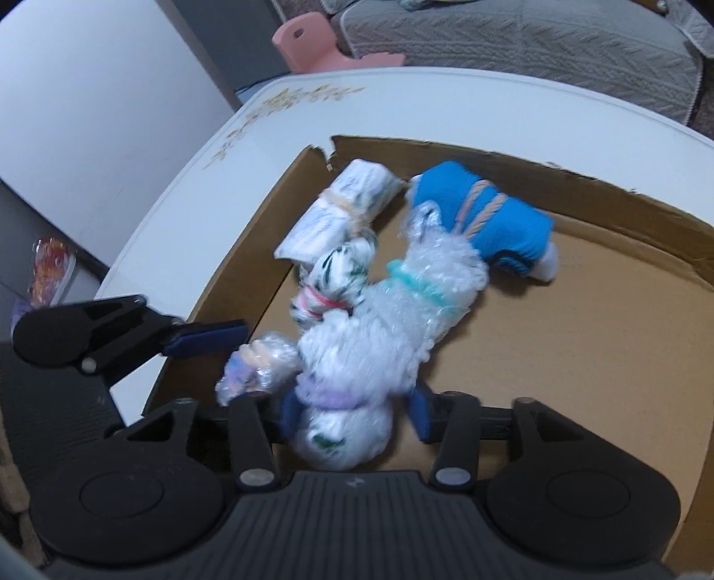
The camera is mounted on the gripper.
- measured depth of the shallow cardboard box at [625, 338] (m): 0.121
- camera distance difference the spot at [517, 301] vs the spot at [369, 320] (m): 0.022
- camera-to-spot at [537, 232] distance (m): 0.123
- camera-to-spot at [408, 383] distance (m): 0.120
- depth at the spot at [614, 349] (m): 0.122
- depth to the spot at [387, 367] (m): 0.117
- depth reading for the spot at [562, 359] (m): 0.129
